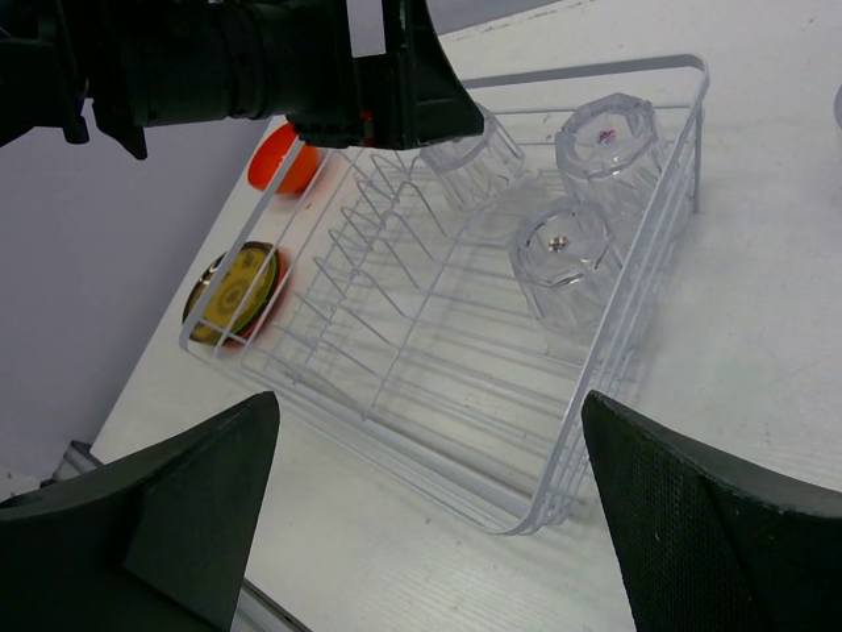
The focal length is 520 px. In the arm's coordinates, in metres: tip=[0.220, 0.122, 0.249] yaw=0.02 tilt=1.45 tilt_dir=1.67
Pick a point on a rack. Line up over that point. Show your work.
Rack: pixel (399, 339)
Going straight down, the gripper lands at: (637, 520)
Error right in the picture ~ -0.188 m
Error up in the picture ~ 0.186 m
Picture right, in the arm's axes = (cos(yaw), sin(yaw)) = (cos(0.02), sin(0.02)) = (1.000, 0.020)
Picture up, in the arm's axes = (-sin(yaw), cos(yaw)) = (-0.020, 1.000)
Move = error right * picture right + error up * picture up = -0.188 * (1.000, 0.020) + 0.186 * (-0.020, 1.000) = (-0.192, 0.182) m
Goal = tip + move = (0.220, 0.122) + (-0.192, 0.182) = (0.028, 0.304) m
Length of the move = sqrt((-0.192)**2 + 0.182**2) = 0.265 m
Lined up before moving (within 0.02 m)? 0.265 >= 0.02, so no
